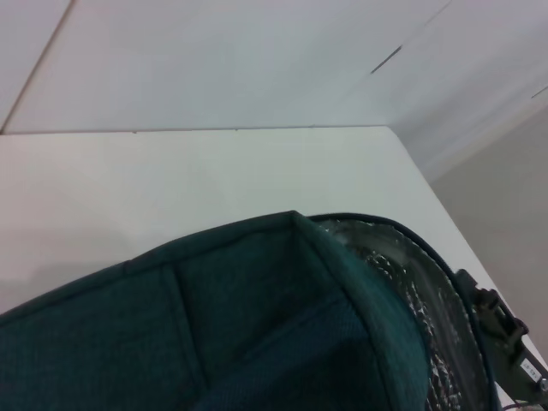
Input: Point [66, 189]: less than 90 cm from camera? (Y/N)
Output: Y
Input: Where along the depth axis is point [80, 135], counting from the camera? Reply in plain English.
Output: Point [80, 135] sits about 41.8 cm away.
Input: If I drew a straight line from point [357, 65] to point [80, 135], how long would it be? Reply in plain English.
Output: Around 30.4 cm, point to point.
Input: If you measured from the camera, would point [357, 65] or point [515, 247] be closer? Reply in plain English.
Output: The nearer one is point [357, 65].
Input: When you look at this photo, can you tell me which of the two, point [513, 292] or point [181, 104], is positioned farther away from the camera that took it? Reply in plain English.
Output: Point [513, 292] is more distant.
